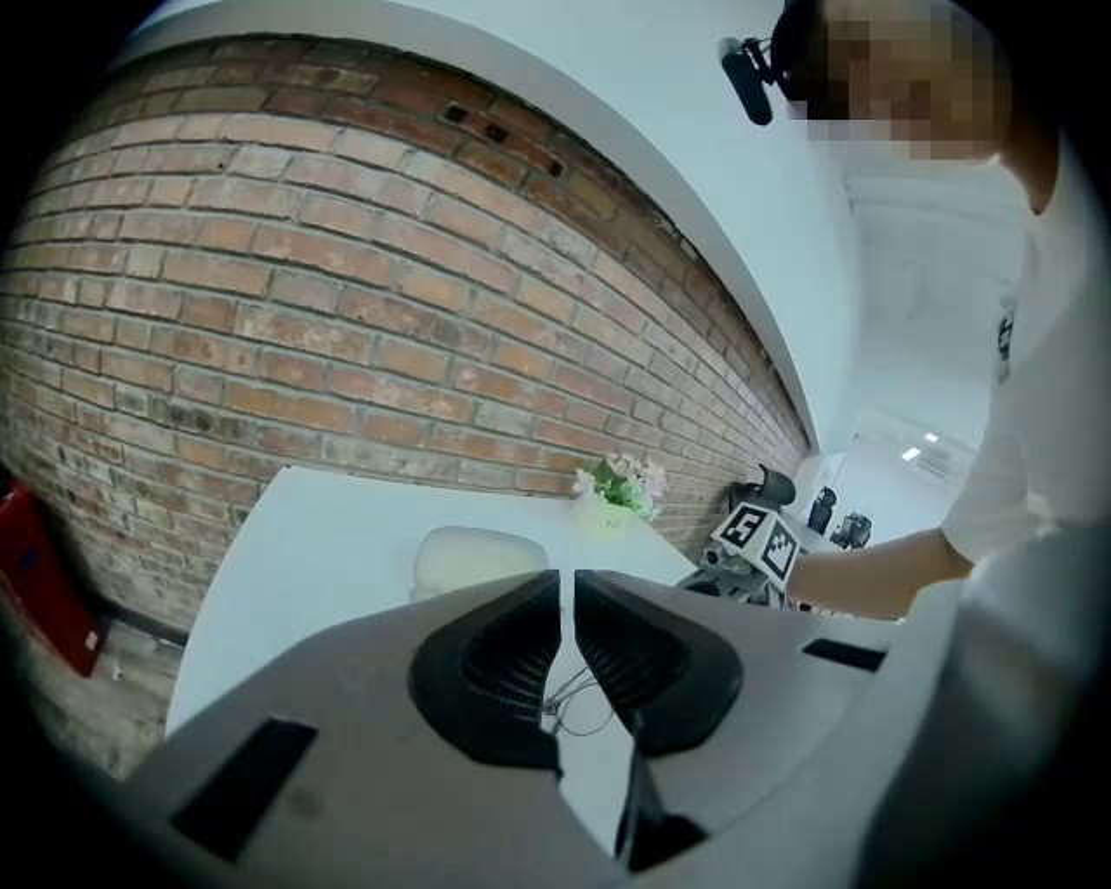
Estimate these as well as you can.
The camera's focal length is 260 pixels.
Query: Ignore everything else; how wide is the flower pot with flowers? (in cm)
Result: Roughly 17.2 cm
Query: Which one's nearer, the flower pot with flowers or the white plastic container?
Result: The white plastic container
